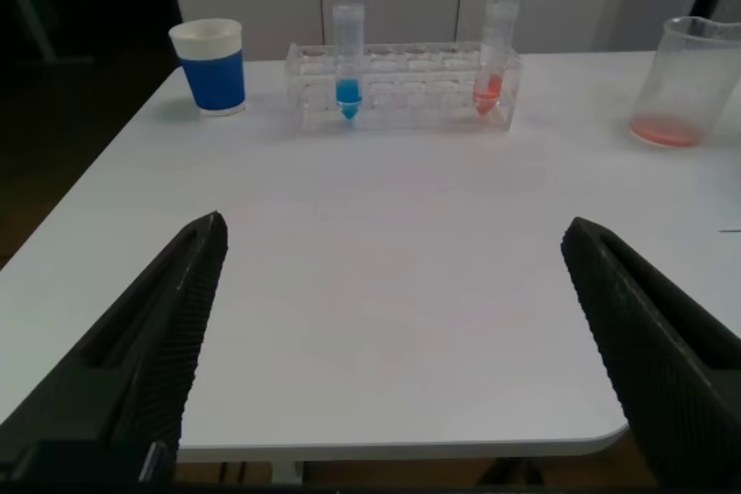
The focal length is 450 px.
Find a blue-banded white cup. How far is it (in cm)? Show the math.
Location: (206, 39)
Opposite edges: (185, 69), (242, 66)
Size in pixels = √((242 − 185)² + (69 − 66)²) = 57 px
Physical size ≈ 6.3 cm
Distance from the camera = focal length × physical size ÷ size in pixels = 450 × 6.3 ÷ 57 = 49.7 cm
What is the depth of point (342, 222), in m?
0.366
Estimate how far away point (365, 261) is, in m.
0.330
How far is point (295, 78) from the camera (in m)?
0.459
